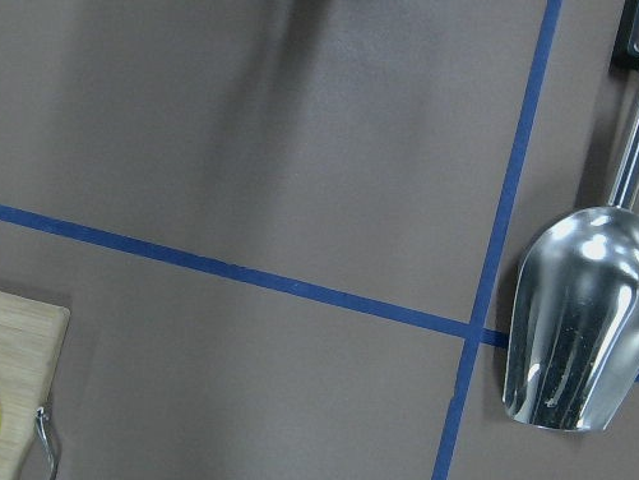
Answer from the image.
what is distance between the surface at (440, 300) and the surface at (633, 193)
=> Just about 13.1 cm.
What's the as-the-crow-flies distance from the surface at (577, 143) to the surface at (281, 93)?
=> About 20.4 cm, straight-line.
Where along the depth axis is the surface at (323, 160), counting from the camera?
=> Approximately 39.6 cm.
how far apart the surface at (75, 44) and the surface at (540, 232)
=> roughly 32.2 cm
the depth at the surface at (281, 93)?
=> Close to 39.7 cm.
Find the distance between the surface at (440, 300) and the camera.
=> Maybe 39.6 cm.
